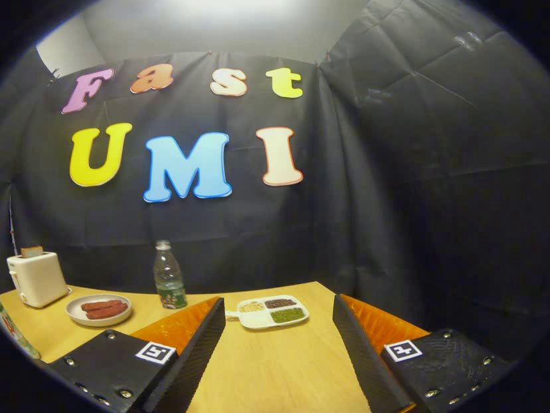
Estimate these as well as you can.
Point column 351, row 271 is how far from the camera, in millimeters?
818 mm
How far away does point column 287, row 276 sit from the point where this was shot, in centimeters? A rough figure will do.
83 cm
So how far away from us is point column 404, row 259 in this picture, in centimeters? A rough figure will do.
66 cm
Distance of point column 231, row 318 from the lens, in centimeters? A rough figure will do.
42 cm
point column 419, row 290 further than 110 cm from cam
No
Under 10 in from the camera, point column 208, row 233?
No
